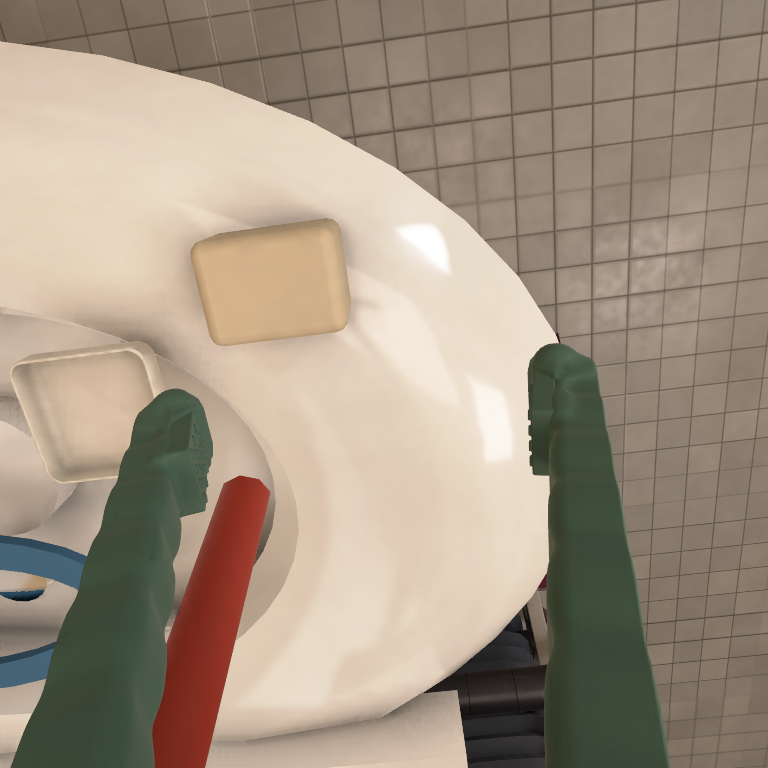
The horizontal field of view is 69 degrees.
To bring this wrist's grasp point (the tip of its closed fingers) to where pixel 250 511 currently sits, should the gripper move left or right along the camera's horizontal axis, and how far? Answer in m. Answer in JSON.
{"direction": "left", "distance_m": 0.043}

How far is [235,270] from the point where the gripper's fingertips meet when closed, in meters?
0.162

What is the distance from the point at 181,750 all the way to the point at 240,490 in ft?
0.303

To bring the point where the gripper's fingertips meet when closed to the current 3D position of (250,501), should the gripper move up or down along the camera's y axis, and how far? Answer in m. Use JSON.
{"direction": "down", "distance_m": 0.038}

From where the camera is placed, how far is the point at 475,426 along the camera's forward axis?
0.385 metres

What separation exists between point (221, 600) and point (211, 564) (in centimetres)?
1.4

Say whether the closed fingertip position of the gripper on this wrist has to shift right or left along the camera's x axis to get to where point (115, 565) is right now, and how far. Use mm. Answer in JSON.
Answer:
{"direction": "left", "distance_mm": 42}

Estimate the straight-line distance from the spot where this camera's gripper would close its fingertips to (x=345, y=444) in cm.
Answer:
22.4

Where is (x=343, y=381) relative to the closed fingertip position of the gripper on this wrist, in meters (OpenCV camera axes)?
(-0.021, -0.007, 0.197)

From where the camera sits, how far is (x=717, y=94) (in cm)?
111.3

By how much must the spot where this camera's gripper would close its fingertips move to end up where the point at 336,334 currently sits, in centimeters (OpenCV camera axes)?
(-2.5, -3.7, 18.3)

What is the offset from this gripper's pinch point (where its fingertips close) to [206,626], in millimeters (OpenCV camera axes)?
(-45, 64, -13)

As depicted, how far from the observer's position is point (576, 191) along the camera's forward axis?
3.864 ft

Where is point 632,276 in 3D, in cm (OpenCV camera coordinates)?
(54.9, -23.8, 124.2)

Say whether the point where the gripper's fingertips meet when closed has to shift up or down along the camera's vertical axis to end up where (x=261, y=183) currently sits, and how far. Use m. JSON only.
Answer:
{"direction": "up", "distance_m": 0.124}

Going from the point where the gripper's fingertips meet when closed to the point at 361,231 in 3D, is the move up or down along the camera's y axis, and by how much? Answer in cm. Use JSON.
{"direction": "up", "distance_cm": 9.9}

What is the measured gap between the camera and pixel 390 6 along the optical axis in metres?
1.058

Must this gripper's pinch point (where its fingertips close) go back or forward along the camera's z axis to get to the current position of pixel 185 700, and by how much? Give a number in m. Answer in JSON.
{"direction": "back", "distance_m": 0.032}

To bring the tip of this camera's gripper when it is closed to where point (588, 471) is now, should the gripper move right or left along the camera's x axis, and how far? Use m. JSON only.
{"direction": "right", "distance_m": 0.045}
